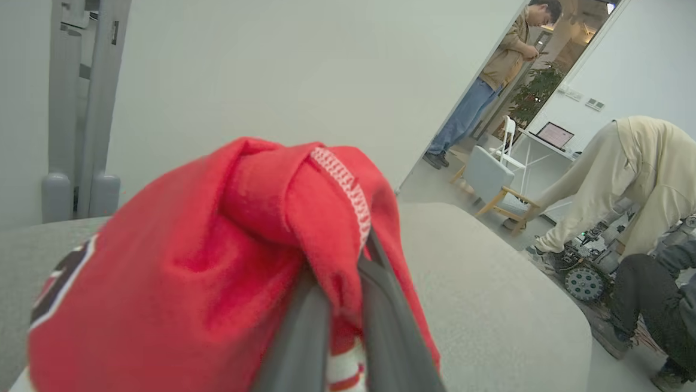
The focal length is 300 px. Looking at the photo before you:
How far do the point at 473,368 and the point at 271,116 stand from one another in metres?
0.58

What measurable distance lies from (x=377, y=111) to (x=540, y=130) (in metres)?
3.01

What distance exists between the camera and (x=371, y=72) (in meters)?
0.74

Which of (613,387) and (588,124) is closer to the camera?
(613,387)

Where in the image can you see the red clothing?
(193, 270)

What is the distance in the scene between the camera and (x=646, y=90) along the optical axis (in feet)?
8.80

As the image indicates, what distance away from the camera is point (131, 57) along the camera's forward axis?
0.45 m

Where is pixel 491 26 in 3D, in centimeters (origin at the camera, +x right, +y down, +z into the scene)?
(41.1, -48.8, 89.3)

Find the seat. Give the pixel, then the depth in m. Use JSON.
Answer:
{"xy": [492, 295], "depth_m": 0.530}

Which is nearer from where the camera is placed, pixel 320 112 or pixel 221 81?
pixel 221 81

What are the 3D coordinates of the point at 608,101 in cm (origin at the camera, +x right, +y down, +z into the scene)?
(247.4, -89.5, 287.2)

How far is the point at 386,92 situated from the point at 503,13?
1.428ft

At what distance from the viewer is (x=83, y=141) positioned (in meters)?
0.47

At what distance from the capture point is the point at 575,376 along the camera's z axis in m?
0.44

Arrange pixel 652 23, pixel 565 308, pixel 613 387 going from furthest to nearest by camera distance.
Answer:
pixel 652 23 → pixel 613 387 → pixel 565 308

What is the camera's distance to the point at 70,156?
0.47 m

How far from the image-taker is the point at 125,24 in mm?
420

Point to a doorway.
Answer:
(492, 72)

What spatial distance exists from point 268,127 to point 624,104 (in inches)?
138.99

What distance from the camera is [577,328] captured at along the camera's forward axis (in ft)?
1.90
